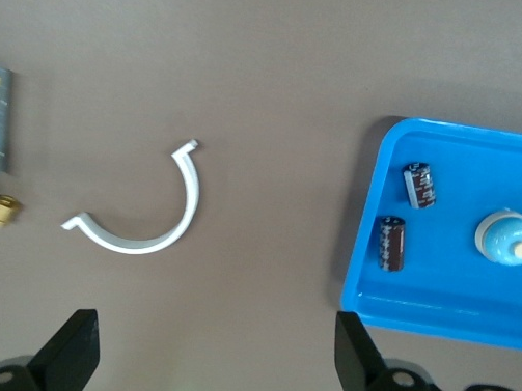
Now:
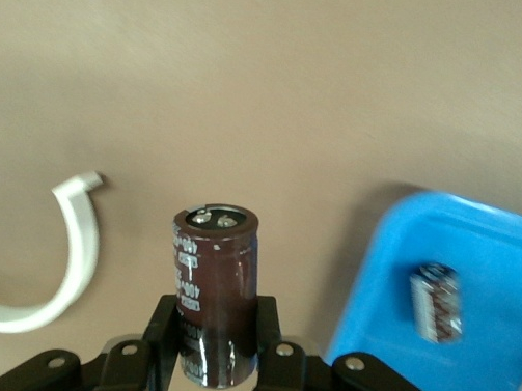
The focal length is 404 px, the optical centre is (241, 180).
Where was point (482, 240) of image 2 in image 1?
[442, 143]
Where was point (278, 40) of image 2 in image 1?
[303, 37]
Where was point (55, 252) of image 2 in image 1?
[169, 197]
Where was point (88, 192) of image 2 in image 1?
[188, 153]
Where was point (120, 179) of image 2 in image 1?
[209, 141]
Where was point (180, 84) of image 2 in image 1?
[242, 73]
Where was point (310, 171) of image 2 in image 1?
[332, 117]
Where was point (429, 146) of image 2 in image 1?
[404, 90]
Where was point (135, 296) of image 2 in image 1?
[227, 216]
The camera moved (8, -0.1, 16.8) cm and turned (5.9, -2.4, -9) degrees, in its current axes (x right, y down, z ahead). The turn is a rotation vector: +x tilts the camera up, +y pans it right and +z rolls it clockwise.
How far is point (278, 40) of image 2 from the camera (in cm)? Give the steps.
In image 1: (303, 37)
Lens distortion: small
With the camera's turn undone = (303, 37) rotated by (-5.9, 2.4, 9) degrees = (336, 94)
Disparity in x = 336 - 278 = 58 px
Pixels from centre = 336 - 241 = 95 px
Depth = (focal length * move right - pixels from centre * move ahead) / disparity = (404 * 8 - 95 * 16.8) / 58 = (3232 - 1596) / 58 = 1636 / 58 = 28.2 cm
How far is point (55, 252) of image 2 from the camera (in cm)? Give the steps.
In image 1: (169, 197)
Lens distortion: small
With the camera's turn undone = (169, 197) rotated by (-5.9, 2.4, 9) degrees = (181, 228)
Disparity in x = 181 - 55 = 126 px
Pixels from centre = 181 - 241 = -60 px
Depth = (focal length * move right - pixels from centre * move ahead) / disparity = (404 * 8 - (-60) * 16.8) / 126 = (3232 - (-1008)) / 126 = 4240 / 126 = 33.7 cm
